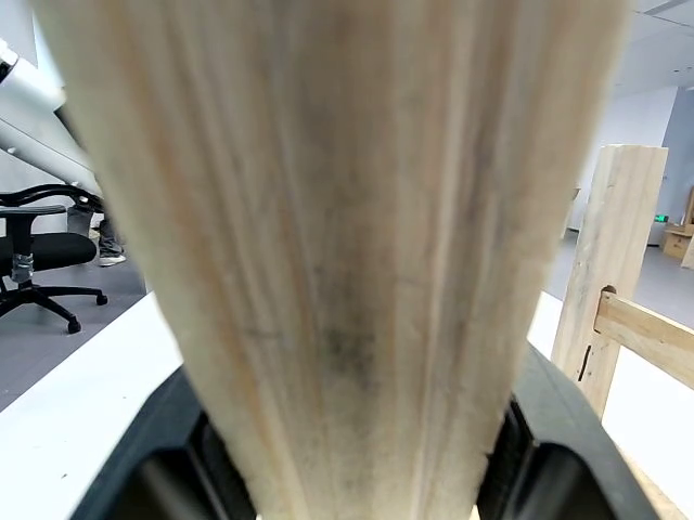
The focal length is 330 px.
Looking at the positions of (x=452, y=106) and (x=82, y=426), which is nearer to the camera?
(x=452, y=106)

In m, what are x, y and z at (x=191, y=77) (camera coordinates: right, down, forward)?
(-0.026, -0.031, 0.052)

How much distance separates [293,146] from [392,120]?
0.02 metres

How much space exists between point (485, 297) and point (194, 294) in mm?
53

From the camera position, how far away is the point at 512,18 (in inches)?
2.01

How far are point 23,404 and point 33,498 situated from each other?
4.46 inches

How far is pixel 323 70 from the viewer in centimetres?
5.1

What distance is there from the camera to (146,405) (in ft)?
0.22

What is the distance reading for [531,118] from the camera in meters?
0.05

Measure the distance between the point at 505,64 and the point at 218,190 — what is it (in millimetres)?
51

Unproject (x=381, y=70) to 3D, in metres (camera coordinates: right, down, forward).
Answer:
(0.003, -0.032, 0.051)

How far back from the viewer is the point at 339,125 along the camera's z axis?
5.3 cm

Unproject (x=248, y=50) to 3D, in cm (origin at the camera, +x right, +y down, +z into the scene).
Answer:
(-1.7, -3.4, 5.0)

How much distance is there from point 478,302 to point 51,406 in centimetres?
37.7

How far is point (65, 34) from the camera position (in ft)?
0.18

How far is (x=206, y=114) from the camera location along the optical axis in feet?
0.17

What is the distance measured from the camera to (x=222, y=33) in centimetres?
5.0

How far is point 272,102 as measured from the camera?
5.2 centimetres

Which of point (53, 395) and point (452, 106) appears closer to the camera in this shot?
point (452, 106)

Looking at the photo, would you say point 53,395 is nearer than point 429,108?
No
